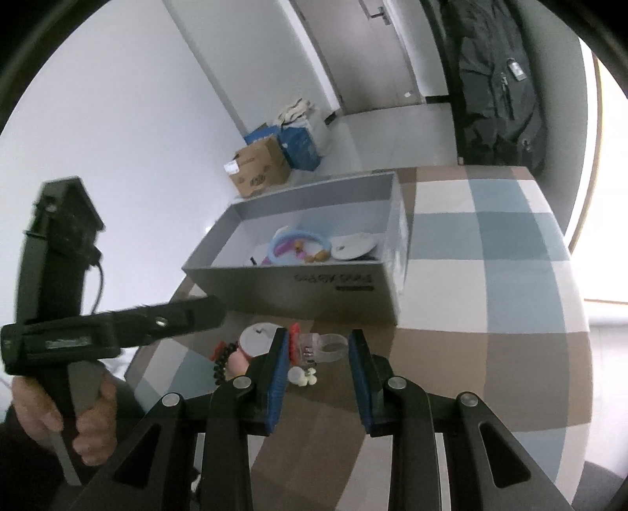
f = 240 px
<question>Estimate the distance from the camera to the small white flower charm at pixel (x=300, y=375).</question>
<answer>About 147 mm.</answer>
<question>Depth ordering question: the checked tablecloth at pixel (x=491, y=353) in front of the spot at pixel (x=361, y=128) relative to the camera? True or false?</question>
<answer>True.</answer>
<question>What is the depth value of the spot at pixel (x=259, y=456)?</question>
<answer>About 124 mm.</answer>
<question>Quick one: how much further out is the spot at pixel (x=172, y=130) than the spot at pixel (x=349, y=321)?</question>
<answer>About 661 mm.</answer>
